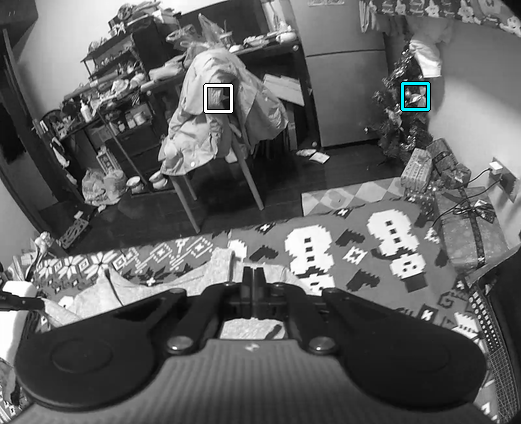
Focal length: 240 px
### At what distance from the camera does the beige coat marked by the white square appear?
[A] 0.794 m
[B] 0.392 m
[A] 0.794 m

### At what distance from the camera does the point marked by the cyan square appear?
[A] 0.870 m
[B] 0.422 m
[A] 0.870 m

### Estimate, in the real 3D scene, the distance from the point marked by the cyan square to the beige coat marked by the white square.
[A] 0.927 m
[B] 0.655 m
[A] 0.927 m

